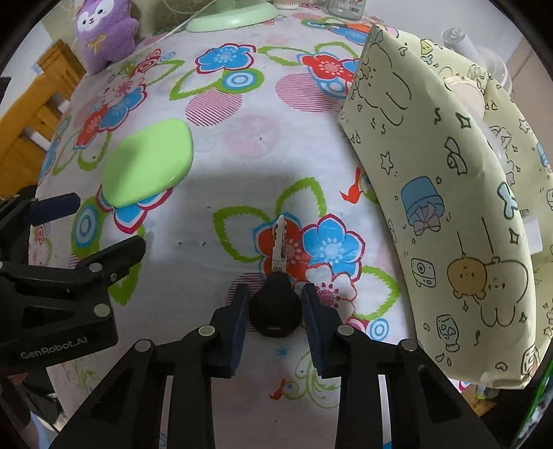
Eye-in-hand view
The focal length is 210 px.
Taking pixel (436, 261) as the closer one, how much farther is pixel (359, 151)? Give it in cm. Number only.
5.3

Pixel (205, 151) — depth? Give it in cm. Number only.
15.0

Relative to the camera, is the pale green fabric bin seen at (432, 193) nearer than the key seen at (278, 294)?
yes

is pixel (247, 209) closer than 30 centimeters to the camera
yes

Does pixel (351, 172) lie farther from the camera than pixel (283, 326)?
yes

Please give distance of the pale green fabric bin seen at (432, 193) from the key seen at (278, 294). Give it in cm. Number only.
9.7

